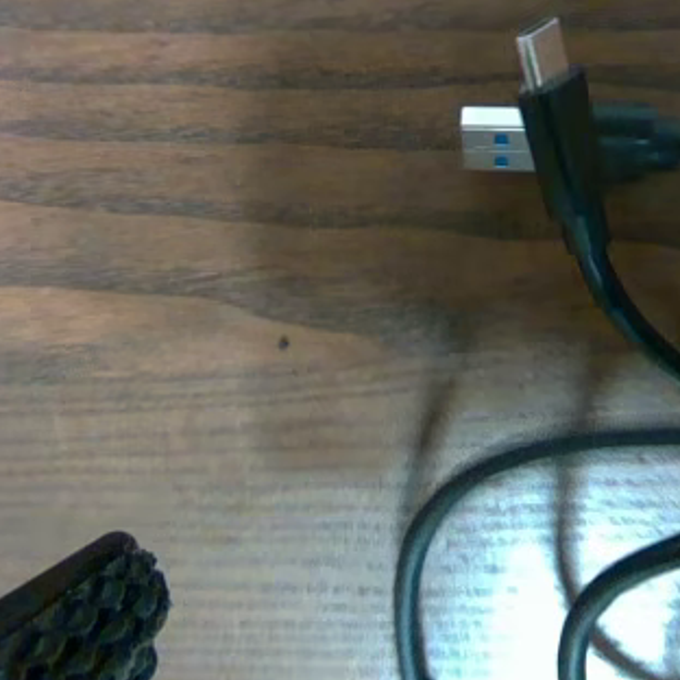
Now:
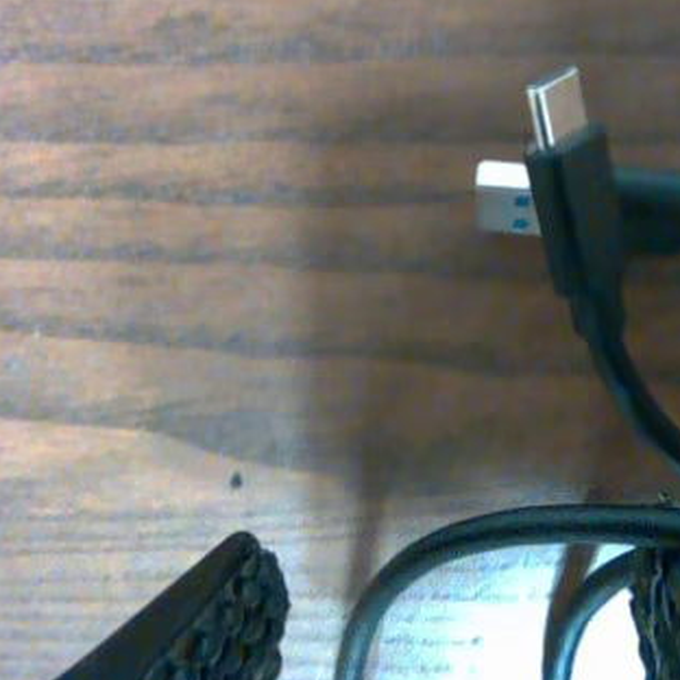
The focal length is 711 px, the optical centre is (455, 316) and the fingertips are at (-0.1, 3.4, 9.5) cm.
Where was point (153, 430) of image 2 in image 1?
[208, 297]
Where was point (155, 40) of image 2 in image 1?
out of view
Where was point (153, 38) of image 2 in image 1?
out of view
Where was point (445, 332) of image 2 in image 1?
[476, 203]
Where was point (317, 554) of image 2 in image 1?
[360, 408]
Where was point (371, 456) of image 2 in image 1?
[408, 317]
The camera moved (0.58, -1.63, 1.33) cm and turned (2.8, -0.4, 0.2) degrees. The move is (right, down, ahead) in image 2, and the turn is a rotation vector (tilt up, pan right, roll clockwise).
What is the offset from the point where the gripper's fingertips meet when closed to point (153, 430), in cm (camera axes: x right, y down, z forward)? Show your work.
Match in image 1: (208, 297)
Lens distortion: small
With the camera's turn undone = (208, 297) rotated by (-2.8, 0.4, -0.2) degrees = (214, 333)
Disparity in y = 333 - 430 = -97 px
Pixels from centre = 333 - 316 = 17 px
Depth = (focal length * move down - pixels from centre * move ahead) / disparity = (711 * (-1.63) - 17 * 1.33) / (-97) = (-1158.93 - 22.61) / (-97) = -1181.54 / (-97) = 12.2 cm
Right of the camera = (x - centre x) * depth / focal length = (153 - 455) * 12.2 / 711 = -5.2 cm
Down from the camera = (y - centre y) * depth / focal length = (430 - 316) * 12.2 / 711 = 2.0 cm
From the fingertips = (right, down, depth) - fingertips = (-5.2, 2.0, 12.2) - (-0.1, 3.4, 9.5) = (-5.1, -1.4, 2.7) cm
Is that point where the fingertips would close? no
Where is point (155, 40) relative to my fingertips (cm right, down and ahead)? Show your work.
Match in image 1: out of view, so can't triangulate
Estimated depth ≈ 11.3 cm
Right of the camera = (x - centre x) * depth / focal length = (155 - 455) * 11.3 / 711 = -4.8 cm
Down from the camera = (y - centre y) * depth / focal length = (40 - 316) * 11.3 / 711 = -4.4 cm
From the fingertips = (right, down, depth) - fingertips = (-4.8, -4.4, 11.3) - (-0.1, 3.4, 9.5) = (-4.7, -7.8, 1.8) cm
Is that point where the fingertips would close? no
